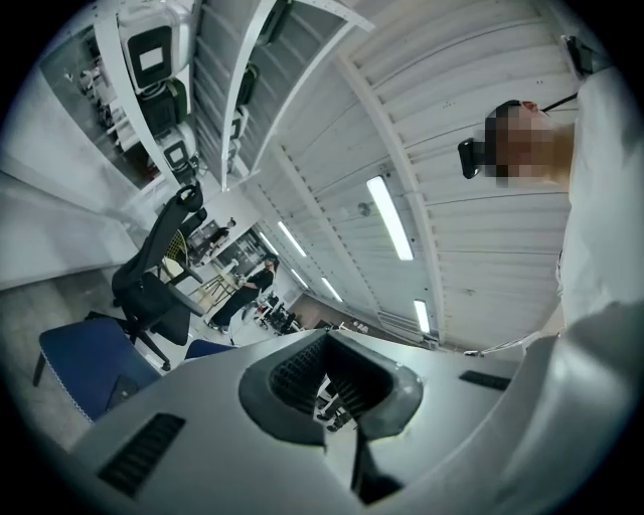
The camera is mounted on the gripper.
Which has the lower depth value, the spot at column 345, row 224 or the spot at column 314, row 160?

the spot at column 314, row 160

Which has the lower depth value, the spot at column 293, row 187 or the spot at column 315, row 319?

the spot at column 293, row 187

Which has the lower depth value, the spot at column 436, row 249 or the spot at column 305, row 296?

the spot at column 436, row 249

